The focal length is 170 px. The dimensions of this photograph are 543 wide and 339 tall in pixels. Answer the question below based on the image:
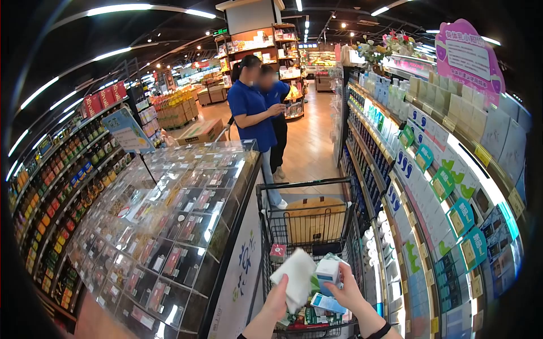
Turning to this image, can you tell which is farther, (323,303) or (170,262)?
(170,262)

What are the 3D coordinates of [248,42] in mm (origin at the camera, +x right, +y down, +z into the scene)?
(-673, -3542, 3756)

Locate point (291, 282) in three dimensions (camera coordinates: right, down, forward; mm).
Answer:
(47, 283, 382)

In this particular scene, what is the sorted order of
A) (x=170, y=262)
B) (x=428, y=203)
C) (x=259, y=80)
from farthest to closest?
1. (x=259, y=80)
2. (x=170, y=262)
3. (x=428, y=203)

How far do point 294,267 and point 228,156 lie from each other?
42.52 inches

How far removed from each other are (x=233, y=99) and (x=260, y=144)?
0.482 m

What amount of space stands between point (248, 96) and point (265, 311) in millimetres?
1410

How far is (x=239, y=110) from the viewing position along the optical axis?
1339 mm

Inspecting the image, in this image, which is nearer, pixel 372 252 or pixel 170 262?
pixel 170 262

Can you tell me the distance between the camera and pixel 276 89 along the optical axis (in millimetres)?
1792

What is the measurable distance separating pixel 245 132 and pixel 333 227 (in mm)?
1087

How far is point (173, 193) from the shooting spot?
3.515 ft

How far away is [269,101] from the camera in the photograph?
1793 millimetres

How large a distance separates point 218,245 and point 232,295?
0.428 m

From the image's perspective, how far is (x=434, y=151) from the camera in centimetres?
44.8

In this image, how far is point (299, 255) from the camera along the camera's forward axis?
1.429 feet

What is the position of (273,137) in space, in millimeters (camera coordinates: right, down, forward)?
(6, -340, 1696)

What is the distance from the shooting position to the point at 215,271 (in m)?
0.716

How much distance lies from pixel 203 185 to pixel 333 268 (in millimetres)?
944

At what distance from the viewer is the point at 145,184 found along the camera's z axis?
1268mm

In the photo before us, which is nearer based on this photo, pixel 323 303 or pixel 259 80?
pixel 323 303

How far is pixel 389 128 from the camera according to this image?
90.5cm

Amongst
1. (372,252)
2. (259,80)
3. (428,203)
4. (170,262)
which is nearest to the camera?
(428,203)
